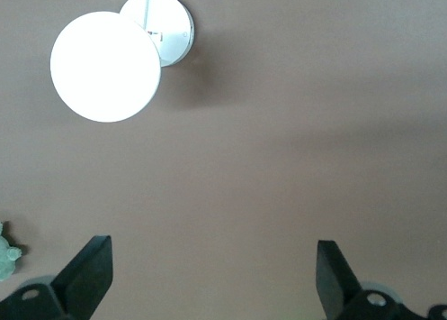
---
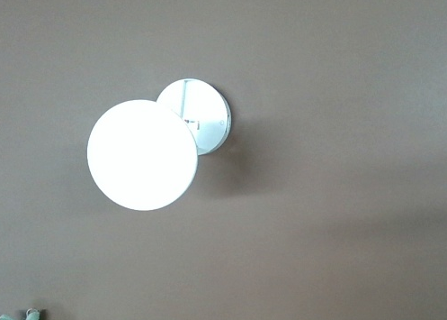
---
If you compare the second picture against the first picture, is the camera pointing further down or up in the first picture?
down
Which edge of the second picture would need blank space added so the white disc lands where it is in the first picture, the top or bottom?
bottom
